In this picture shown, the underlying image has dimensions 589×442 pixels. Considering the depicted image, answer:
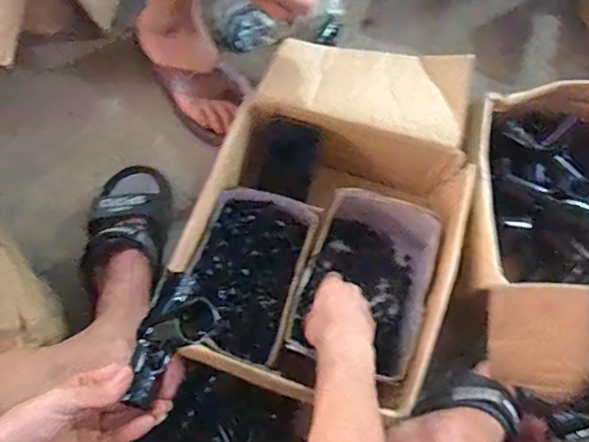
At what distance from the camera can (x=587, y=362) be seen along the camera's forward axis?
21.67 inches

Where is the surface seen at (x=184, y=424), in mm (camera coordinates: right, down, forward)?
(-134, 247, 631)

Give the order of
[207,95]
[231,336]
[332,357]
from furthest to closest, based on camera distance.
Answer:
[207,95]
[231,336]
[332,357]

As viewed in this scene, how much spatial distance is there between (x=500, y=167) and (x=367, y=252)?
21.1cm

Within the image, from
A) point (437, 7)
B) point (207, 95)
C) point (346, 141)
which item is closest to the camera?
point (346, 141)

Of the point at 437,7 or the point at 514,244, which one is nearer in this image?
the point at 514,244

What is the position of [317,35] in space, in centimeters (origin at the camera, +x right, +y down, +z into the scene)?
(3.8, -30.8, 86.1)

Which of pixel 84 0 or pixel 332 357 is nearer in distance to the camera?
pixel 332 357

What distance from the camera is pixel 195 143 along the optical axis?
794mm

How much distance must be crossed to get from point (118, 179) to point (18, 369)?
29.5cm

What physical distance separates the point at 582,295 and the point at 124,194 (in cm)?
56.6

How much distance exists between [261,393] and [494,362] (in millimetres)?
269

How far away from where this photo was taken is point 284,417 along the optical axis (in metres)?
0.606

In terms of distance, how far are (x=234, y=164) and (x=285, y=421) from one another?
31.7cm

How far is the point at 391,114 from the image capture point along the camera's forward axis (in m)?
0.677

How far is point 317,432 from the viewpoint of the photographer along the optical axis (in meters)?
0.457

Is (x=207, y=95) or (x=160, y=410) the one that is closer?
(x=160, y=410)

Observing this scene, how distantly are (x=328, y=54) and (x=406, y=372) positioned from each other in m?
0.427

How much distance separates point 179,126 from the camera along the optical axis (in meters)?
0.800

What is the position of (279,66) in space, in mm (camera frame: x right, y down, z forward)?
(-20, -202, 677)

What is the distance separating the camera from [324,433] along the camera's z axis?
0.451 m

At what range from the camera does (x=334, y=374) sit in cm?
49.2

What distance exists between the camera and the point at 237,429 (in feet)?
2.028
